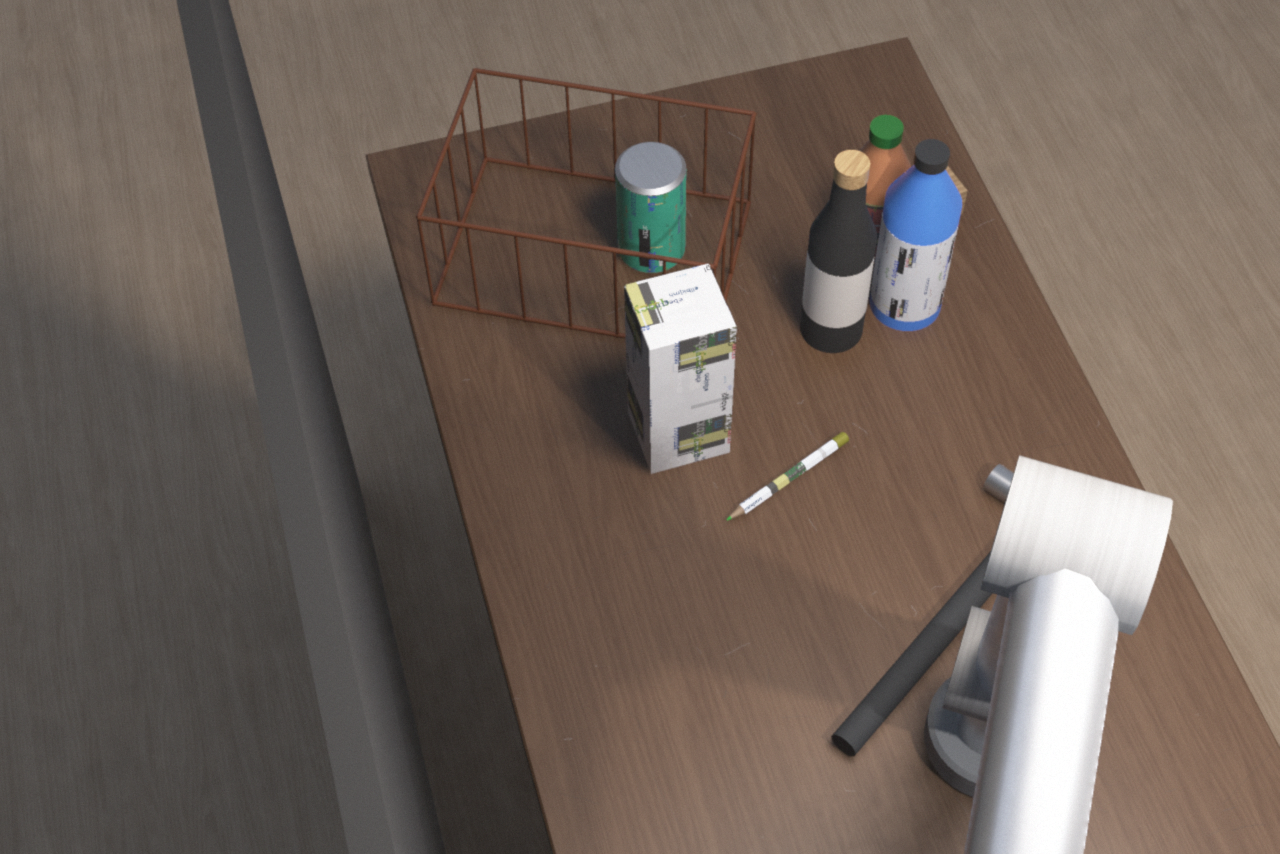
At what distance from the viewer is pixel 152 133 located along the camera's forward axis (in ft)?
8.743

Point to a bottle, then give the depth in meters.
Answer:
[916,241], 1.579 meters

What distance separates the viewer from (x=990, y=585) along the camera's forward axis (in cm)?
100.8

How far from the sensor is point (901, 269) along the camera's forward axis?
1616mm

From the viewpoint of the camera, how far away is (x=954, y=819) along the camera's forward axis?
55.81 inches

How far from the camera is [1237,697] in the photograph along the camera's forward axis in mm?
1473

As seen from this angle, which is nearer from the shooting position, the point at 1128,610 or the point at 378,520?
the point at 1128,610

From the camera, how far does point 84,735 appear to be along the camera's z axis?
6.965 feet

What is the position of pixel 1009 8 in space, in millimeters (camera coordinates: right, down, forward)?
(580, -657, 2791)

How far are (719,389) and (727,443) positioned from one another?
90mm

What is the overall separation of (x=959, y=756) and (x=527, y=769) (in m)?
0.796

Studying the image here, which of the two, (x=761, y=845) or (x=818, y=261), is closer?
(x=761, y=845)

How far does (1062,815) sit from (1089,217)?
174.0 centimetres

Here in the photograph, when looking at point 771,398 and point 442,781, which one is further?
point 442,781

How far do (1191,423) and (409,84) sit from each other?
1.254 m

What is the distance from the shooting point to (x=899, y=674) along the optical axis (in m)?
1.461

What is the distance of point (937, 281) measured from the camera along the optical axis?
5.365 feet

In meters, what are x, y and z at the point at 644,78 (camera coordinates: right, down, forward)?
(0.007, -0.533, 2.716)
